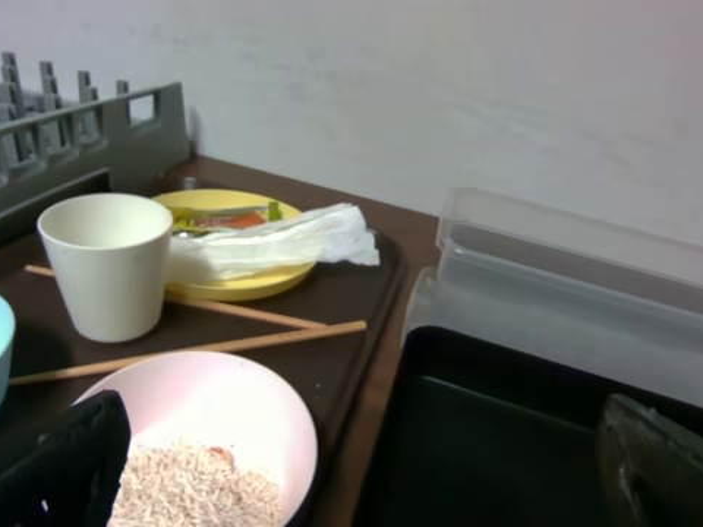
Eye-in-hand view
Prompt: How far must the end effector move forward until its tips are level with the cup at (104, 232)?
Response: The approach-axis offset between the TCP and the cup at (104, 232) is 0.234 metres.

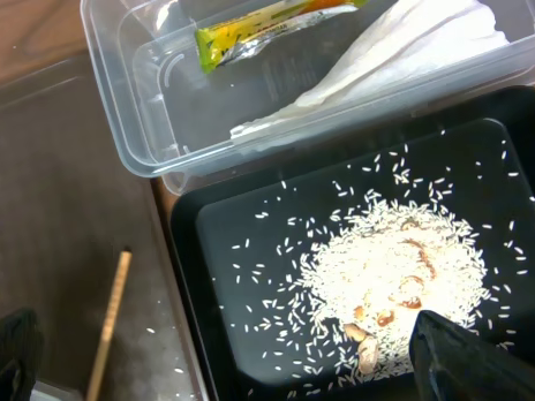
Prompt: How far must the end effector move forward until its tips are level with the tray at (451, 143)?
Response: The approach-axis offset between the TCP and the tray at (451, 143) is 0.206 metres.

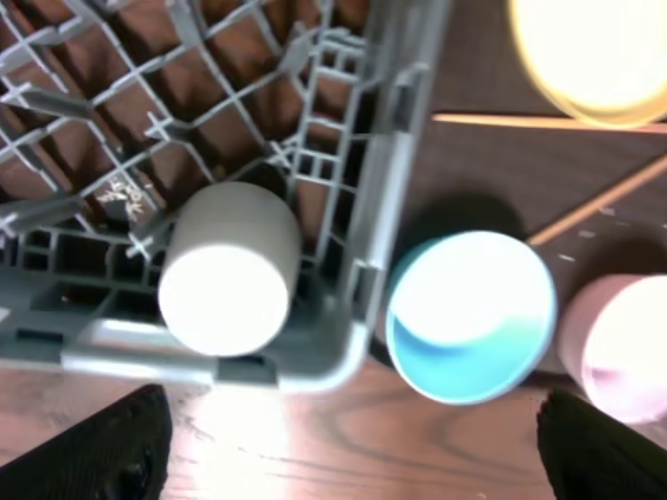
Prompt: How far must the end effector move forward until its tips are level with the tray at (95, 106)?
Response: The approach-axis offset between the TCP and the tray at (95, 106) is 0.196 metres.

